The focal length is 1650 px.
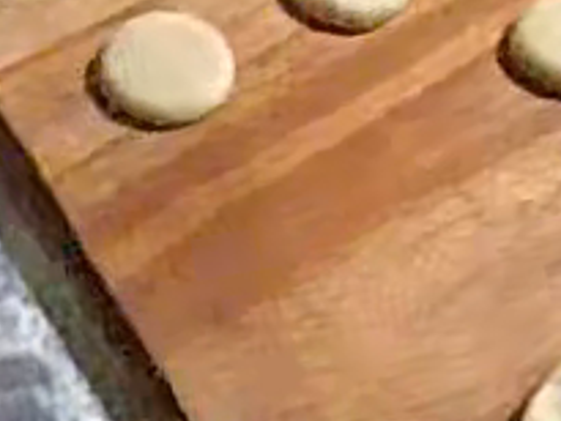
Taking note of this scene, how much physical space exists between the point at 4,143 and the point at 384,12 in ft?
0.581

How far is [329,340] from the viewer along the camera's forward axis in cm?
64.9

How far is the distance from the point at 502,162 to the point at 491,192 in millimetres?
16

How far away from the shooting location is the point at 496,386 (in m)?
0.642

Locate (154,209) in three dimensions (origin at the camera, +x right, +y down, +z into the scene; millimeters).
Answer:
(-51, -1, 666)

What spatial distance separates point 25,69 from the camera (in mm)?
717

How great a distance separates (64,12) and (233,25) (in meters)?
0.076

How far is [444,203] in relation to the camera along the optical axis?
26.97 inches

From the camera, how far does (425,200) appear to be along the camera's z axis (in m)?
0.684

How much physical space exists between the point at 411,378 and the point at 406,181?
3.54 inches

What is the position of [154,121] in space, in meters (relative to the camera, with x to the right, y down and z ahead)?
(-0.053, -0.037, 0.698)

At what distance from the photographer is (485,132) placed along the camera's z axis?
0.703m

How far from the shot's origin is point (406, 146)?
0.698 metres

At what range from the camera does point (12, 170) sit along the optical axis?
0.711 meters

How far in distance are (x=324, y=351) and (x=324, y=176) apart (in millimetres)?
81

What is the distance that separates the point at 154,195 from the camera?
67.0 centimetres

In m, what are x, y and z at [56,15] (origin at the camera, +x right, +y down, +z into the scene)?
(-0.100, -0.087, 0.734)
